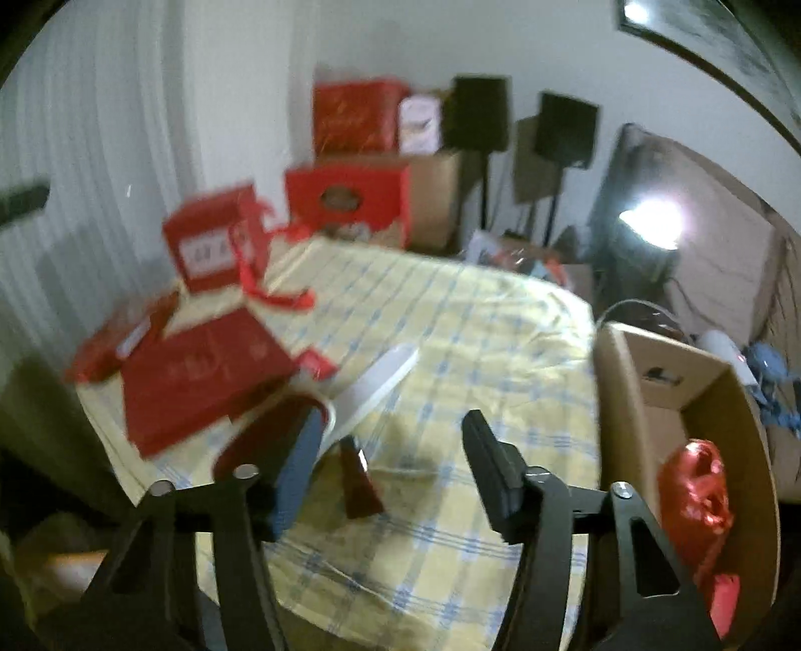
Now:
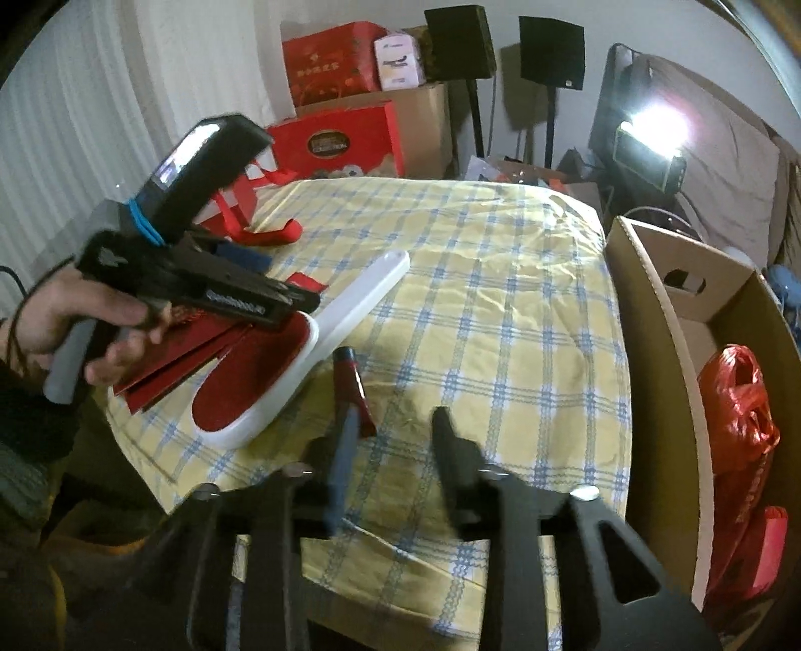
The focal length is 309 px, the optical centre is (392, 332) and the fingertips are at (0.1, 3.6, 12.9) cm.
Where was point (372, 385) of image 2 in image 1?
[379, 469]
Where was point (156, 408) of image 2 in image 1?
[168, 458]
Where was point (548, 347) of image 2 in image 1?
[531, 446]
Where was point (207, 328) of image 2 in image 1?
[220, 385]
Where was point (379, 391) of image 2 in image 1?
[384, 475]
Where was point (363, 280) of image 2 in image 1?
[376, 371]
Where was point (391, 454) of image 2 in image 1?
[393, 530]
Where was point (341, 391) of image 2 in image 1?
[352, 474]
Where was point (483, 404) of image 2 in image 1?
[471, 494]
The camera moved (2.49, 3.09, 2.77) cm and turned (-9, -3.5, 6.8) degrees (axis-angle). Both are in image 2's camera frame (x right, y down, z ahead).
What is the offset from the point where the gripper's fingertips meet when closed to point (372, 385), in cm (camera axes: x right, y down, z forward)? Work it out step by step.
In image 1: (379, 469)
Lens distortion: small
Without the rotation = (379, 469) rotated by (9, 3.5, -6.8) degrees = (411, 414)
Parallax in x = 411 - 372 = 39 px
Pixels from centre = 411 - 392 = 19 px
Depth = (focal length * move right - pixels from centre * move ahead) / parallax = (309 * 2.49 - 19 * 2.77) / 39 = (769.41 - 52.63) / 39 = 716.78 / 39 = 18.4 cm
Right of the camera = (x - centre x) * depth / focal length = (372 - 392) * 18.4 / 309 = -1.2 cm
Down from the camera = (y - centre y) * depth / focal length = (385 - 332) * 18.4 / 309 = 3.2 cm
From the fingertips = (right, down, depth) - fingertips = (-1.2, 3.2, 18.4) - (0.1, 3.6, 12.9) = (-1.3, -0.4, 5.5) cm
Between the fingers? no
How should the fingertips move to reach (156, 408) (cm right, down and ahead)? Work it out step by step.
In image 1: (168, 458)
Lens distortion: too large to triangulate
Depth by eye ~ 18.6 cm
Right of the camera ~ -18.6 cm
Down from the camera ~ 6.0 cm
From the fingertips = (right, down, depth) - fingertips = (-18.6, 6.0, 18.6) - (0.1, 3.6, 12.9) = (-18.7, 2.4, 5.7) cm
Between the fingers? no
